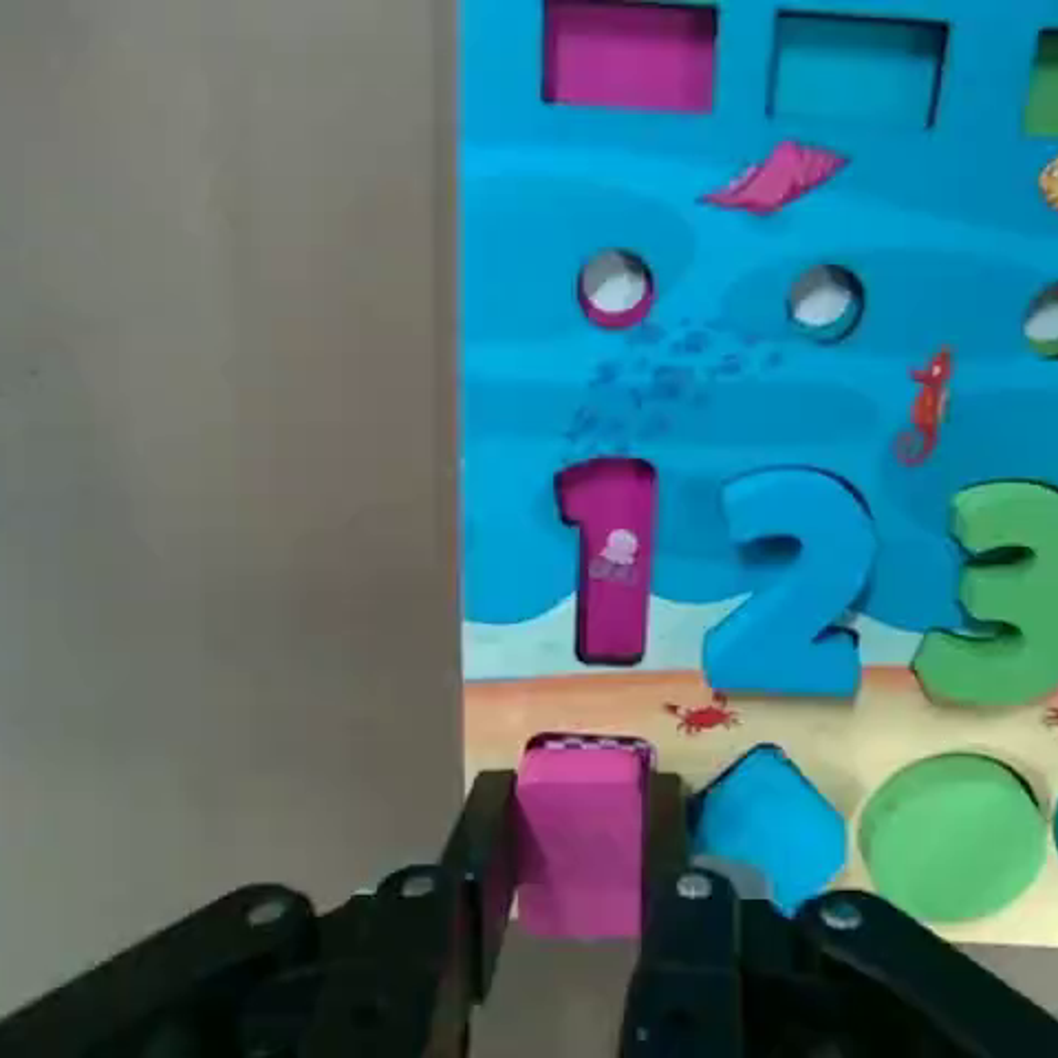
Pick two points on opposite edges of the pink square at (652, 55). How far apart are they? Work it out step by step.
Real size ≈ 2.4 cm
Endpoints: (546, 51), (713, 58)
Size in the image = √((713 - 546)² + (58 - 51)²) = 167 px
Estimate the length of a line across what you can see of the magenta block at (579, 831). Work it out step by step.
Real size ≈ 3.3 cm
Endpoints: (576, 938), (582, 748)
Size in the image = √((582 - 576)² + (938 - 748)²) = 190 px
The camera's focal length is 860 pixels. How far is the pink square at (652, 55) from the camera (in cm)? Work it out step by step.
Depth = focal length × real size / size in the image = 860 × 2.4 / 167 = 12.4 cm
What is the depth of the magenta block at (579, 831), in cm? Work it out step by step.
Depth = focal length × real size / size in the image = 860 × 3.3 / 190 = 14.9 cm
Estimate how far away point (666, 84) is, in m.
0.121
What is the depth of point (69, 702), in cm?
16.7
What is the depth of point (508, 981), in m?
0.186
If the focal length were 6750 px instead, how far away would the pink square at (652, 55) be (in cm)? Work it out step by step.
Depth = focal length × real size / size in the image = 6750 × 2.4 / 167 = 97.0 cm
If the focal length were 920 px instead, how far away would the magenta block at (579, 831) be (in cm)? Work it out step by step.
Depth = focal length × real size / size in the image = 920 × 3.3 / 190 = 16.0 cm
